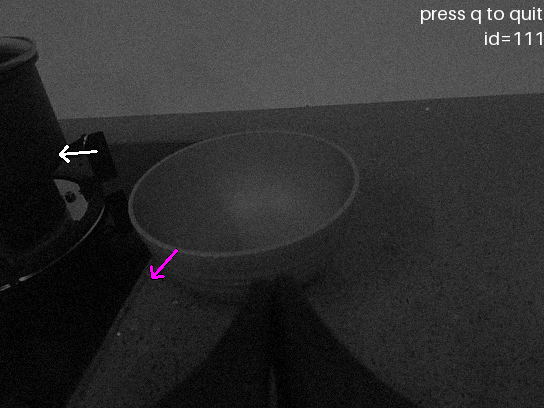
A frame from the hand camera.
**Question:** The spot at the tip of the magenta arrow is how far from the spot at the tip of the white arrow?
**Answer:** I get 0.129 m.

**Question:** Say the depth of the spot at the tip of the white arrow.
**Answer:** Around 0.341 m.

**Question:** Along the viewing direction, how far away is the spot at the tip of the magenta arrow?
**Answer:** 0.311 m from the camera.

